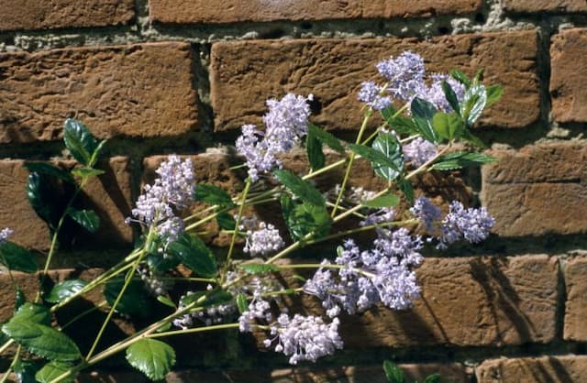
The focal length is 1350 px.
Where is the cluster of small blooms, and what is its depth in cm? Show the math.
Position in the image: (166, 198)
Edge pixels: (156, 232), (181, 160)
Size in the image = √((181 - 156)² + (232 - 160)²) = 76 px
True size ≈ 4.7 cm
Distance = focal length × true size / size in the image = 1350 × 4.7 / 76 = 83.5 cm
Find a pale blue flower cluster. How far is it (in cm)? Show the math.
Position in the image: (274, 134)
Edge pixels: (248, 167), (310, 95)
Size in the image = √((310 - 248)² + (167 - 95)²) = 95 px
True size ≈ 5.9 cm
Distance = focal length × true size / size in the image = 1350 × 5.9 / 95 = 83.8 cm
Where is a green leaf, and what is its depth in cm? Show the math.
Position in the image: (300, 187)
Edge pixels: (274, 170), (325, 204)
Size in the image = √((325 - 274)² + (204 - 170)²) = 61 px
True size ≈ 3.7 cm
Distance = focal length × true size / size in the image = 1350 × 3.7 / 61 = 81.9 cm
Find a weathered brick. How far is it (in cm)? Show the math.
Position in the image: (357, 66)
Edge pixels: (211, 80), (533, 69)
Size in the image = √((533 - 211)² + (80 - 69)²) = 322 px
True size ≈ 21.5 cm
Distance = focal length × true size / size in the image = 1350 × 21.5 / 322 = 90.1 cm
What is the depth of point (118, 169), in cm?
89.9
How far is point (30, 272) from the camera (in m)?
0.878
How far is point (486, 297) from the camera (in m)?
0.904
